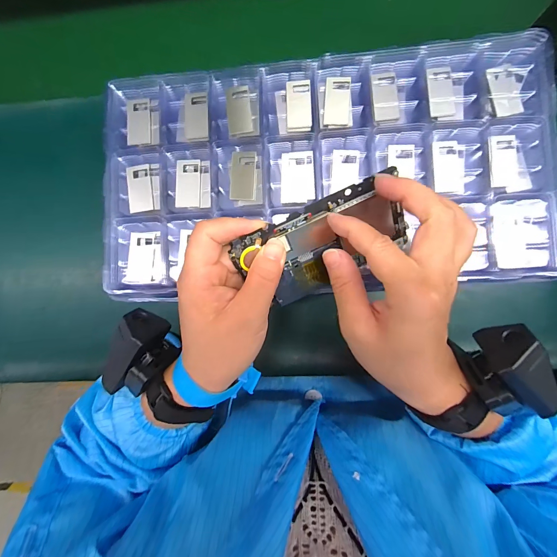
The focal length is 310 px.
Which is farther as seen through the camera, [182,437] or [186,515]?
[182,437]

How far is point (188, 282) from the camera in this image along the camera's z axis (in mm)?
195

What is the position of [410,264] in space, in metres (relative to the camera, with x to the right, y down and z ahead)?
(0.076, -0.008, 0.176)

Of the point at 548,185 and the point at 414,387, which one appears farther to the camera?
the point at 548,185

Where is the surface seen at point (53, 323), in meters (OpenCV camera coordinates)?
(-0.313, 0.061, 0.440)

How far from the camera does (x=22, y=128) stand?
366 mm

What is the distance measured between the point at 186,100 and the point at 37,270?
0.32m

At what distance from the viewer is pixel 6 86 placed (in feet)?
1.69

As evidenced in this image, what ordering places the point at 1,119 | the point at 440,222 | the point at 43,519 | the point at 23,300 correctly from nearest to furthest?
the point at 440,222
the point at 43,519
the point at 1,119
the point at 23,300

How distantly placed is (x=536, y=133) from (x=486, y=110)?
0.04 meters

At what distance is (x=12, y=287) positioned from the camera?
41.2 cm

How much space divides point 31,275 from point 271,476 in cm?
40.6

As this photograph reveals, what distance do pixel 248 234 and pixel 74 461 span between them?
0.825 feet

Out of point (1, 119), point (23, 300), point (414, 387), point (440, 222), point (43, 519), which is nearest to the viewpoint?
point (440, 222)

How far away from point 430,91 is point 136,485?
0.41 meters

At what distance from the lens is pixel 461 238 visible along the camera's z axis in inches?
7.08

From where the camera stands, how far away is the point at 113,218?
280 millimetres

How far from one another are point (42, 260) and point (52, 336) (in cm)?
10.8

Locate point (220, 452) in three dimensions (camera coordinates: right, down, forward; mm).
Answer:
(-44, 134, 248)

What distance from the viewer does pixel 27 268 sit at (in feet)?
1.37

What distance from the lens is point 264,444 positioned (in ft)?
0.82

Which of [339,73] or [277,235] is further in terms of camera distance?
[339,73]

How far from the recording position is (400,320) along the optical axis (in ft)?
0.58
